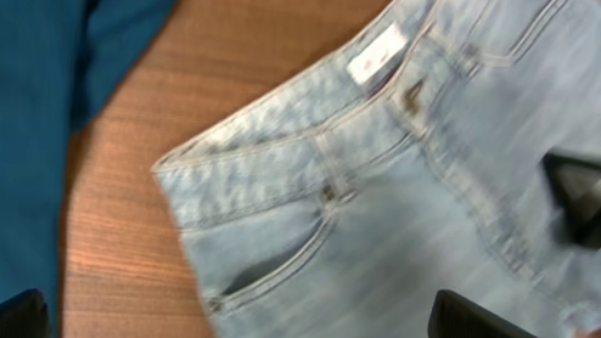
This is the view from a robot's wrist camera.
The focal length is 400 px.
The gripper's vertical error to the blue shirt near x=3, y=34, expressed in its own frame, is 45 mm up.
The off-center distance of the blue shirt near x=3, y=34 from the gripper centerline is 128 mm to the left.
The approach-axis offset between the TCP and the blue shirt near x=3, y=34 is 149 mm.
